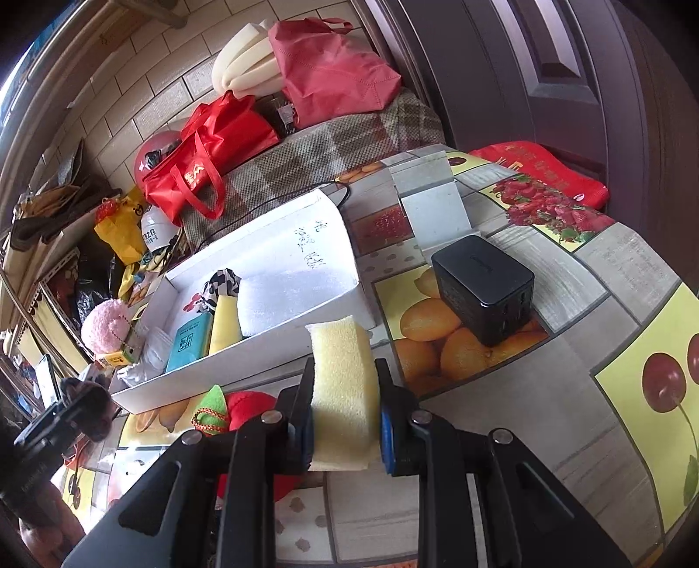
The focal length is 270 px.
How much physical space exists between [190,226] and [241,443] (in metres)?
0.751

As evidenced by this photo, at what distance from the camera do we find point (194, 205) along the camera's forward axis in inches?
22.73

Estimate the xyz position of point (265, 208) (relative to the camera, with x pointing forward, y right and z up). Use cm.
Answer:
(63.8, -20.5, 22.3)

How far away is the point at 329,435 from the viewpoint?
0.081 m

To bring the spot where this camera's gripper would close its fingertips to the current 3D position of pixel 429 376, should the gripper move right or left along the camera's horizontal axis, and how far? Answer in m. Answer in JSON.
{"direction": "right", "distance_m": 0.047}

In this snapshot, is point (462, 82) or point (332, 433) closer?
point (332, 433)

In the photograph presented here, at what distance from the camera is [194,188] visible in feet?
1.819

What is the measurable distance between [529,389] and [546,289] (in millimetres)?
76

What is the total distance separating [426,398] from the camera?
136 mm

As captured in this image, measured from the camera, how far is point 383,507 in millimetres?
98

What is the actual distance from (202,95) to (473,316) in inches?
42.19

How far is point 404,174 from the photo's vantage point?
0.217m

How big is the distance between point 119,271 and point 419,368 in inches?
42.41

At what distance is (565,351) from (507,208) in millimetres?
169

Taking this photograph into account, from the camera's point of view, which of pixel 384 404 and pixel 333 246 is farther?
pixel 333 246

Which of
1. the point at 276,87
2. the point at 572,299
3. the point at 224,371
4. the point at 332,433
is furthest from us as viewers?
the point at 276,87

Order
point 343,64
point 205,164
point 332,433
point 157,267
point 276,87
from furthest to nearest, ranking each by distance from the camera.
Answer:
point 157,267
point 276,87
point 205,164
point 343,64
point 332,433

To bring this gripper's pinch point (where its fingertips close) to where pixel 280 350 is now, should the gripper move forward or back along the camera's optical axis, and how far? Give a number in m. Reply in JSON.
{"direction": "forward", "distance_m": 0.055}

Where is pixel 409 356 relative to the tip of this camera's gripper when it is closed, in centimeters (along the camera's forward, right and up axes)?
(3.4, 3.8, -0.1)

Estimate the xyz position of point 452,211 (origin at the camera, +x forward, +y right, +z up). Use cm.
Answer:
(22.4, 9.6, 7.7)

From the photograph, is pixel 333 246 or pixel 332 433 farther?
pixel 333 246

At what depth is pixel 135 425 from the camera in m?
0.199

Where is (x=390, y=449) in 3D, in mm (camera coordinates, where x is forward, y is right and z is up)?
(67, 13, -43)

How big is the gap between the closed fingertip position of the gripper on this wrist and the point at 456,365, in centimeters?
6.5

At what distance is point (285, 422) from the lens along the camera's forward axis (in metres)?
0.075

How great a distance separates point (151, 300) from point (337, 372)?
1.248 ft

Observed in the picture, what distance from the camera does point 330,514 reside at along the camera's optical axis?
10.3 cm
